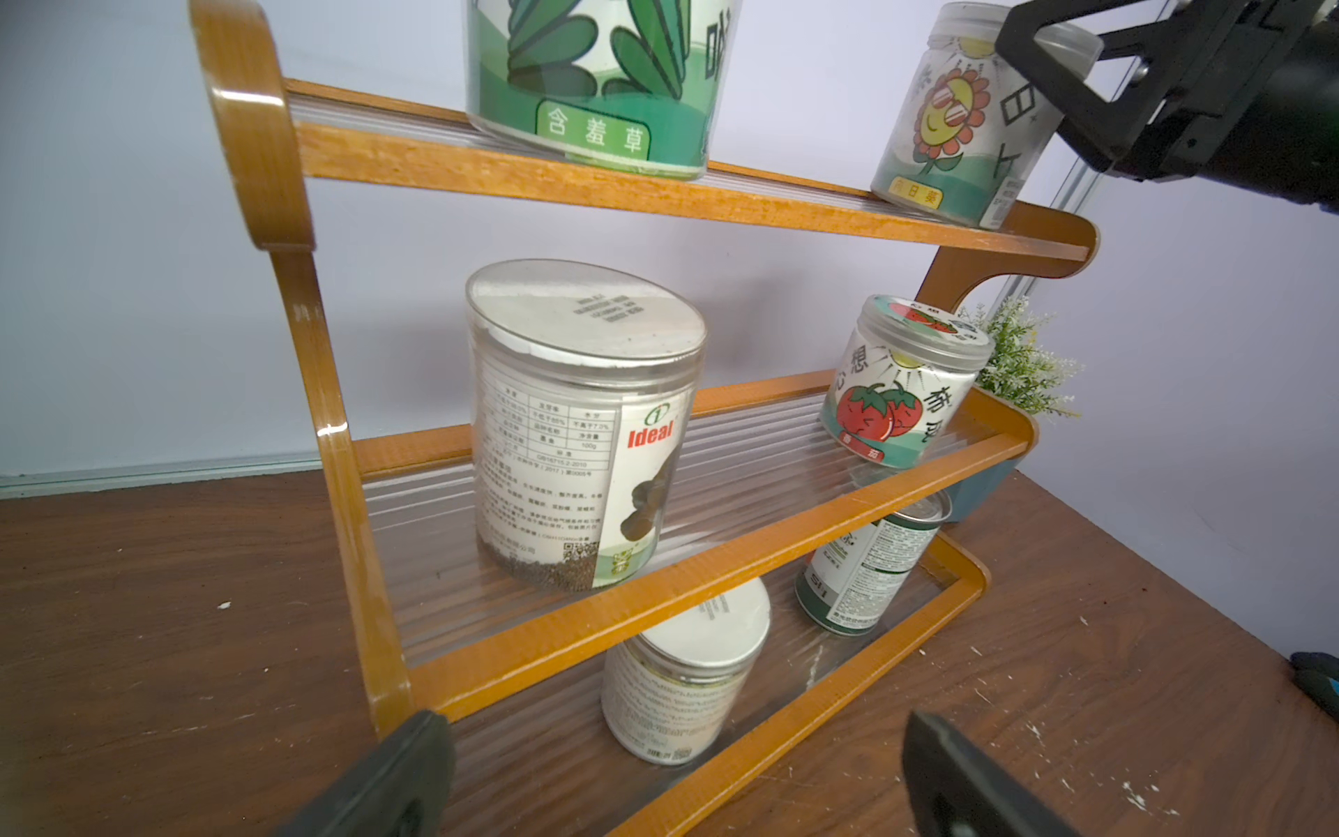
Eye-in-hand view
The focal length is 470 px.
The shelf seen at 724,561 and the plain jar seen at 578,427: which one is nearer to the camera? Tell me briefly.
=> the plain jar
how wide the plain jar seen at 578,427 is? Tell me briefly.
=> About 7.4 centimetres.
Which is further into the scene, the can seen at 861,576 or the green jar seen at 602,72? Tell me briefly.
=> the can
